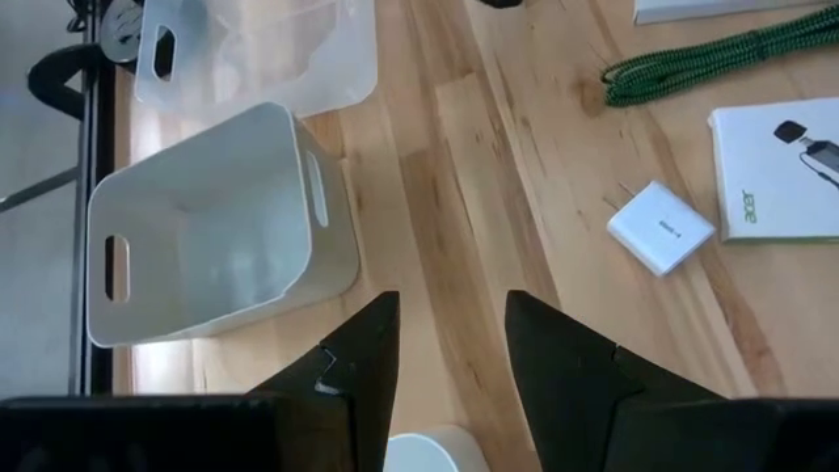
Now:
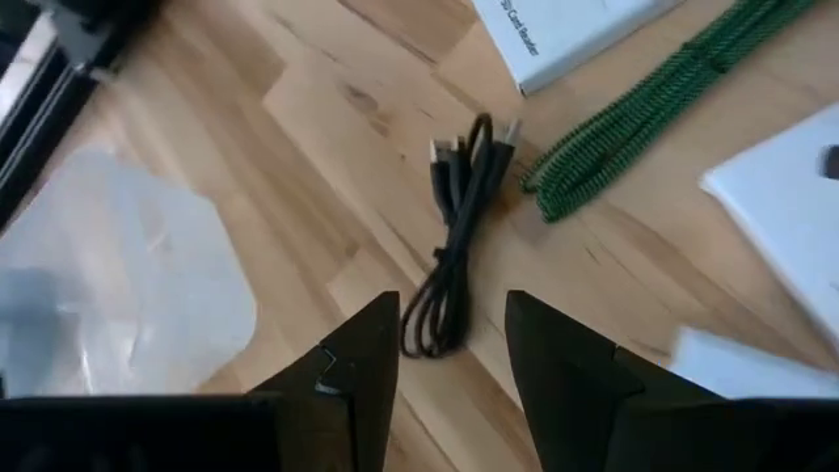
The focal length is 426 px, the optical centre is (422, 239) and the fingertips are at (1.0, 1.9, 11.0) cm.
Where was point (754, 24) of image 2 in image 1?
[801, 35]
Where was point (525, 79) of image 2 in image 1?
[642, 9]
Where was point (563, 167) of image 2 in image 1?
[631, 74]
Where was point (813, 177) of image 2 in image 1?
[771, 136]
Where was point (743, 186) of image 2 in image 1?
[730, 124]
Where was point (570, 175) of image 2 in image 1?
[634, 81]
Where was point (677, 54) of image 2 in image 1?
[742, 34]
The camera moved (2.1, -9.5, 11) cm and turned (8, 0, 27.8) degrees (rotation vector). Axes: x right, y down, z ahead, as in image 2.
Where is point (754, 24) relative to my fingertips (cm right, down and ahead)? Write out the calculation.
Same point in image 1: (801, 35)
Lens distortion: small
Corrected for the turn = (801, 35) rotated by (-8, 0, -27.8) degrees = (657, -36)
Shift in x = 657 - 754 = -97 px
Pixels from centre = 657 - 422 = 235 px
Depth = (focal length * move right - pixels from centre * move ahead) / shift = (426 * 2.1 - 235 * 11) / (-97) = (894.6 - 2585) / (-97) = -1690.4 / (-97) = 17.4 cm
Right of the camera ≈ 13.8 cm
Down from the camera ≈ -9.0 cm
Offset = (right, down, depth) - fingertips = (13.8, -9.0, 17.4) - (1.0, 1.9, 11.0) = (12.8, -10.9, 6.4) cm
Is that point where the fingertips would close? no
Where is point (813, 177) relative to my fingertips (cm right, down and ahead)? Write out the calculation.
Same point in image 1: (771, 136)
Lens distortion: small
Corrected for the turn = (771, 136) rotated by (-8, 0, -27.8) degrees = (684, 53)
Shift in x = 684 - 813 = -129 px
Pixels from centre = 684 - 422 = 262 px
Depth = (focal length * move right - pixels from centre * move ahead) / shift = (426 * 2.1 - 262 * 11) / (-129) = (894.6 - 2882) / (-129) = -1987.4 / (-129) = 15.4 cm
Right of the camera ≈ 14.3 cm
Down from the camera ≈ -2.3 cm
Offset = (right, down, depth) - fingertips = (14.3, -2.3, 15.4) - (1.0, 1.9, 11.0) = (13.3, -4.2, 4.4) cm
Is that point where the fingertips would close? no
